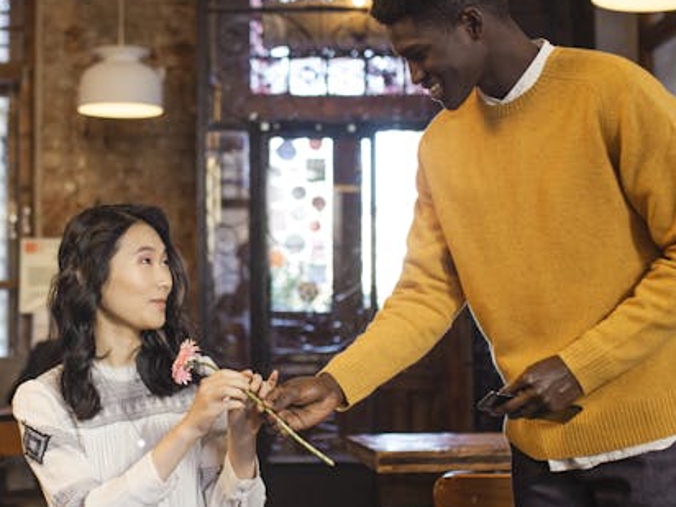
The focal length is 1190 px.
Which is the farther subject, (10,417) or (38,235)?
(38,235)

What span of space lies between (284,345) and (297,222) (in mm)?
741

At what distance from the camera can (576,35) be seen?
7813mm

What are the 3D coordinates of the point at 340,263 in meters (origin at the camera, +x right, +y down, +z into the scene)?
(0.01, 0.06, 7.13)

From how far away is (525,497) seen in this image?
1.95 metres

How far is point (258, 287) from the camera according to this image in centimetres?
709

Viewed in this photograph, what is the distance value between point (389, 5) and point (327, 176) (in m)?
5.30

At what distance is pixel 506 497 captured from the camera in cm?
282

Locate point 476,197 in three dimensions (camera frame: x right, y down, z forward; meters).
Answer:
(0.23, -0.09, 1.98)

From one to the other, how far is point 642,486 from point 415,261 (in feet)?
1.94

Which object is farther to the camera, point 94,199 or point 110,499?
point 94,199

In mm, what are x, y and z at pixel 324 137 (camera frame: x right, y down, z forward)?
(-86, -702, 7206)

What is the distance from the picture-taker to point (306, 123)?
7162 millimetres

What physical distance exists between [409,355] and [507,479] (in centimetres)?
84

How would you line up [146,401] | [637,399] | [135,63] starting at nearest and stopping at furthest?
[637,399]
[146,401]
[135,63]

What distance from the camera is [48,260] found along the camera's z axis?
24.7ft

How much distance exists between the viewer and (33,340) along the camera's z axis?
7674 mm

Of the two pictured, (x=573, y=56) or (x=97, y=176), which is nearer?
(x=573, y=56)

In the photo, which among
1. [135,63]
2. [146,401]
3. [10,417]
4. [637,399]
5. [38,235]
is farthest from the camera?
[38,235]

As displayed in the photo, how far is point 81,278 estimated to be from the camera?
227 cm

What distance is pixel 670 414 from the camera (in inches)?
71.0

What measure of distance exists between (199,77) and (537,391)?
5.59m

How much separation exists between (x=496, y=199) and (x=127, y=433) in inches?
31.4
